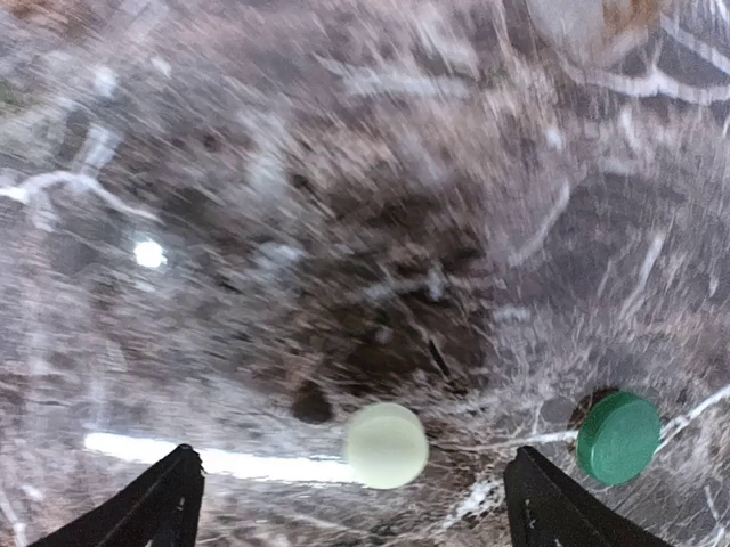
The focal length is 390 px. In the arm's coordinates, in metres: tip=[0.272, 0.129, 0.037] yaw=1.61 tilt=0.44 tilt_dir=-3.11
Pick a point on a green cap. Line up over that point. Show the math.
Green cap: at (619, 433)
Where the gripper would land: (356, 423)
Error right in the image ≈ 0.107 m
Error up in the image ≈ -0.013 m
Image right, in the arm's axes = (cos(yaw), sin(yaw)) = (cos(1.61), sin(1.61)) = (-0.039, 0.999)
Image up, in the arm's axes = (-sin(yaw), cos(yaw)) = (-0.999, -0.039)
Move = error right × image right + error up × image up = 0.107 × (-0.039, 0.999) + (-0.013) × (-0.999, -0.039) = (0.009, 0.107) m
Target = tip + move = (0.272, 0.129) + (0.009, 0.107) = (0.281, 0.236) m
Distance to move = √(0.009² + 0.107²) = 0.107 m
Lined up already (within 0.02 m)? 0.107 ≥ 0.02, so no
